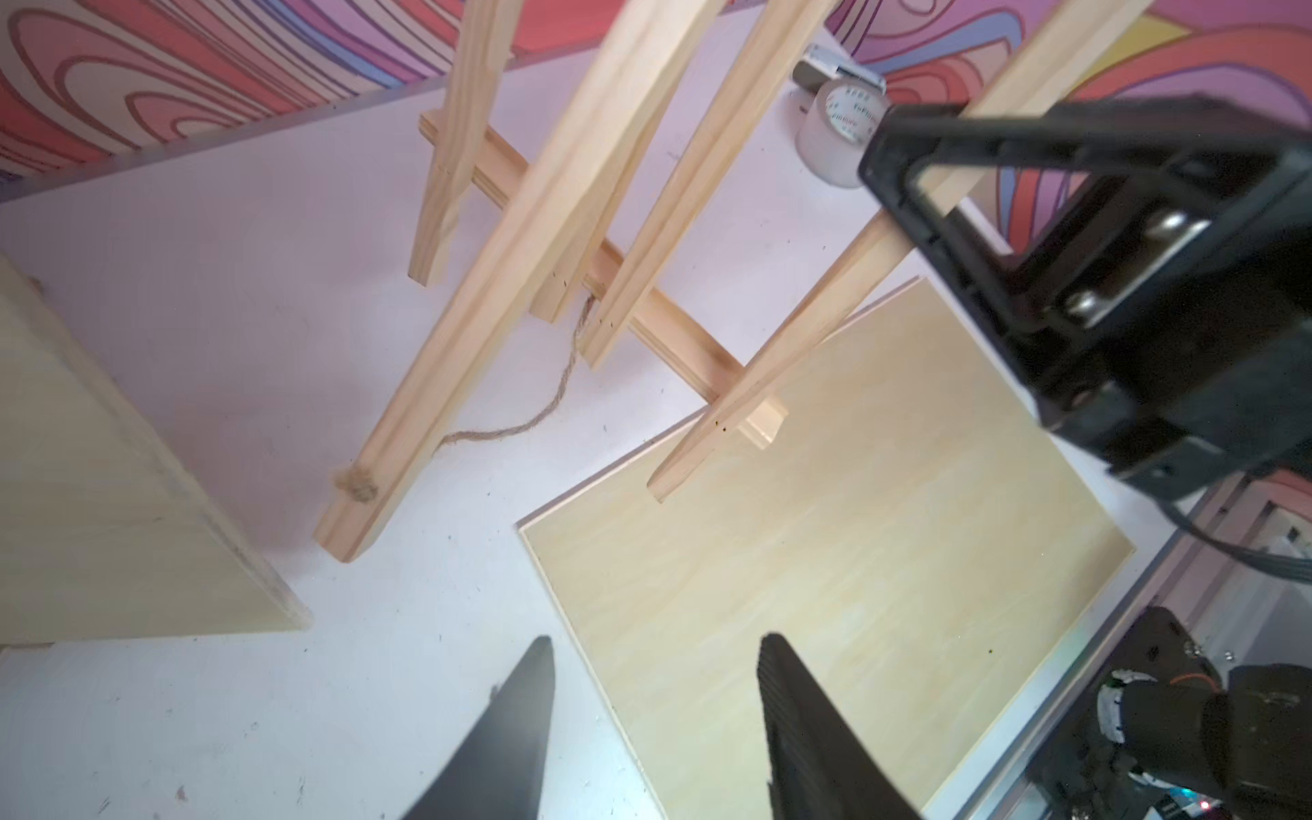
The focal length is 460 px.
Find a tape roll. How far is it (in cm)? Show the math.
Location: (849, 106)
Endpoints: (822, 178), (857, 81)
Span in pixels = √((857 − 822)² + (178 − 81)²) = 103 px
True span ≈ 10.6 cm
Distance from the camera = focal length × true span ÷ span in pixels = 460 × 10.6 ÷ 103 = 47.3 cm
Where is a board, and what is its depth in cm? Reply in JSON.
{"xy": [913, 539], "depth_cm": 37.3}
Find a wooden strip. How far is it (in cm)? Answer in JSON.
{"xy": [1049, 80], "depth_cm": 11.4}
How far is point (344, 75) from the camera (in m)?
0.428
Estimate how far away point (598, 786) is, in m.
0.287
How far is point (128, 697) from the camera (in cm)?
26.0
